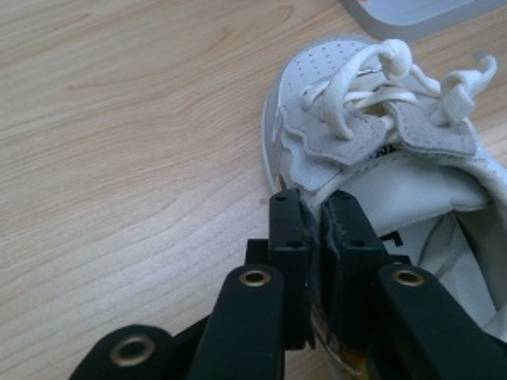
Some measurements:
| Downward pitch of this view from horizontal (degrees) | 63° |
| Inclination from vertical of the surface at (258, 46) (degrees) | 90° |
